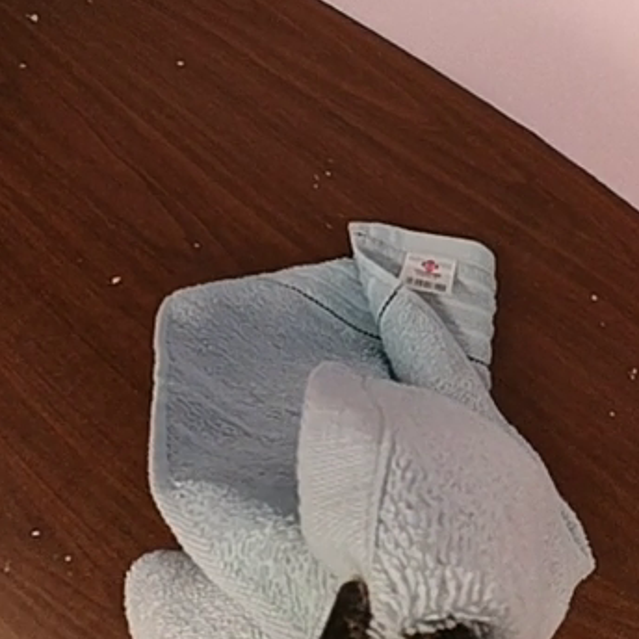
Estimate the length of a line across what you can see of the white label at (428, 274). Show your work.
Physical size ≈ 3.2 cm
Edges: (402, 270), (454, 278)
Size in the image = √((454 − 402)² + (278 − 270)²) = 53 px
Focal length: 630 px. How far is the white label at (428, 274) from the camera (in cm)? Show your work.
Depth = focal length × physical size / size in the image = 630 × 3.2 / 53 = 38.0 cm
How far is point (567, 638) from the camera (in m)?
0.308
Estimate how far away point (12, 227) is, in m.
0.344
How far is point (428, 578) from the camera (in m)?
0.081
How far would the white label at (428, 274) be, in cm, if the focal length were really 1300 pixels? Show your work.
Depth = focal length × physical size / size in the image = 1300 × 3.2 / 53 = 78.5 cm
